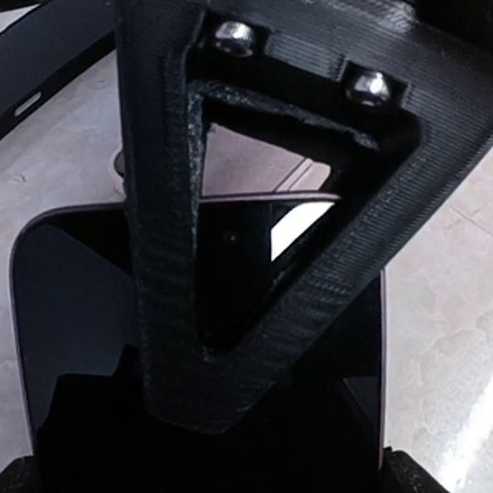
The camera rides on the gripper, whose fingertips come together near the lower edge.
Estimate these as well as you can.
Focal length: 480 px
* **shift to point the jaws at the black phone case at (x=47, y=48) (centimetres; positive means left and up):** [9, 8]
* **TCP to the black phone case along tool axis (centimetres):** 23
